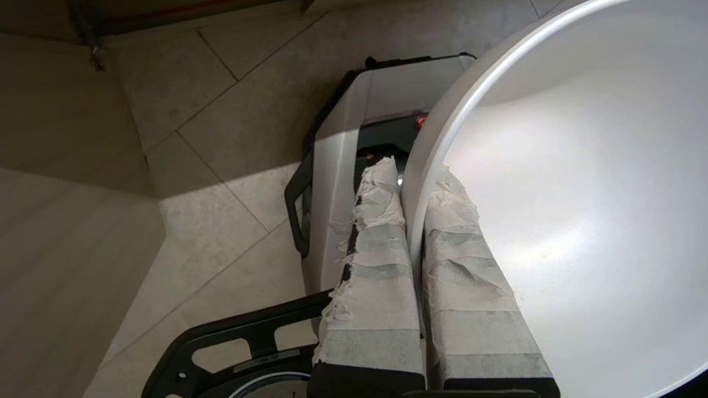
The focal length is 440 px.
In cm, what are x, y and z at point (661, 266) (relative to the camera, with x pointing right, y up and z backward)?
(10.0, -2.2, -13.8)

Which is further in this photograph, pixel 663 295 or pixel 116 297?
pixel 116 297

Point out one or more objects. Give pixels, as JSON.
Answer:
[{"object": "dish", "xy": [614, 177]}]

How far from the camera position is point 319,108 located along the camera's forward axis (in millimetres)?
1034

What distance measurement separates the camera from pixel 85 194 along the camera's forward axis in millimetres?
631

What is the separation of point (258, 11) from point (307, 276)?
1.787ft

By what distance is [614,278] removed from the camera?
143mm

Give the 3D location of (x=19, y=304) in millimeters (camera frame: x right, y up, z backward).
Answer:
(-317, -101, -432)

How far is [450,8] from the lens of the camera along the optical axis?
3.436 ft

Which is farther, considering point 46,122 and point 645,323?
point 46,122

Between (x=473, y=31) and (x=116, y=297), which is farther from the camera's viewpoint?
(x=473, y=31)

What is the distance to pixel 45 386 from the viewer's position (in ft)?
1.475

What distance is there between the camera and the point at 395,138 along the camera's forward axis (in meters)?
0.845

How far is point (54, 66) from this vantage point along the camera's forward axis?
0.625 m

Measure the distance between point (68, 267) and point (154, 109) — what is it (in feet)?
1.629

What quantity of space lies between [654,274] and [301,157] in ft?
3.101

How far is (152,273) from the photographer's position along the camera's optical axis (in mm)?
1046

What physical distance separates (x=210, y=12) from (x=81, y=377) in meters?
0.663
